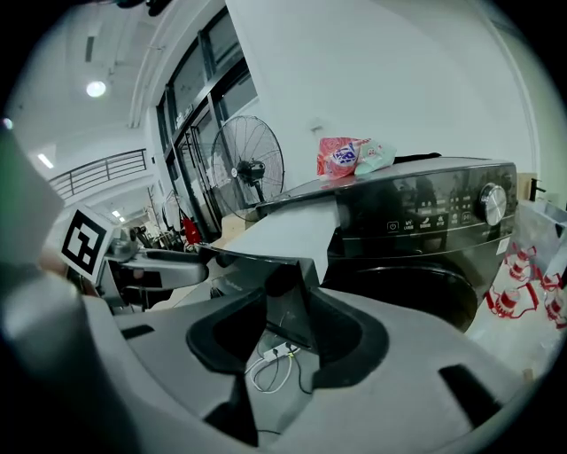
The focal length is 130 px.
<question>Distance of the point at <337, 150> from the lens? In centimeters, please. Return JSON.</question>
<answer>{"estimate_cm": 37.3}</answer>
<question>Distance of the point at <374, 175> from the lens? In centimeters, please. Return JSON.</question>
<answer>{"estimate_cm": 23.0}</answer>
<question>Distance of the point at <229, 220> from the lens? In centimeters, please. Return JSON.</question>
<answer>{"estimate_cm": 151.5}</answer>
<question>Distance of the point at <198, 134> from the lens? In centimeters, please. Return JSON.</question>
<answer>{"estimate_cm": 191.1}</answer>
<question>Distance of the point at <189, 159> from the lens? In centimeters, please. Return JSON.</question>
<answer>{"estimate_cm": 226.1}</answer>
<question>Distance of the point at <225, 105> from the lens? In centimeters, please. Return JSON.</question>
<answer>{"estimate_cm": 152.6}</answer>
